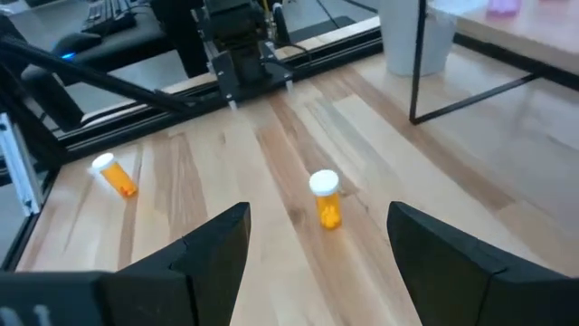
Which would the camera see as farther away: the spot at pixel x=194, y=150 or the spot at pixel x=485, y=160? Use a full sentence.
Answer:
Between the spot at pixel x=194, y=150 and the spot at pixel x=485, y=160, the greater distance from the camera belongs to the spot at pixel x=194, y=150.
Where along the depth axis is the spot at pixel x=425, y=176, counting from the camera? [inches] Use a full sentence.
Answer:
The distance from the camera to the spot at pixel x=425, y=176 comes out to 12.7 inches.
What distance is there between the spot at pixel x=164, y=255 and the spot at pixel x=298, y=293? [inches] Use a full sentence.
Answer:
The distance from the spot at pixel x=164, y=255 to the spot at pixel x=298, y=293 is 8.4 inches.
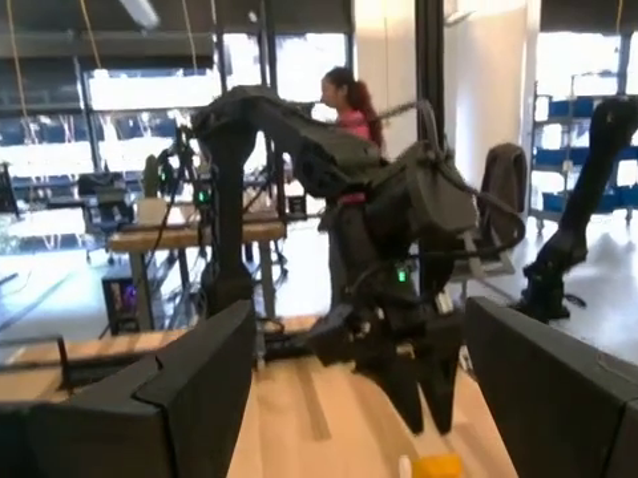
Which would the camera see as farther away: the spot at pixel x=546, y=360 or the spot at pixel x=23, y=75? Use a full sentence.
Answer:
Between the spot at pixel x=546, y=360 and the spot at pixel x=23, y=75, the greater distance from the camera belongs to the spot at pixel x=23, y=75.
Where along the depth axis is the spot at pixel x=145, y=35, counting from the camera? [inches] Use a full sentence.
Answer:
The distance from the camera to the spot at pixel x=145, y=35 comes out to 144.2 inches.
What distance is there between the spot at pixel x=546, y=360 and the spot at pixel x=145, y=35? [inches] Use a full sentence.
Answer:
The distance from the spot at pixel x=546, y=360 to the spot at pixel x=145, y=35 is 168.4 inches.
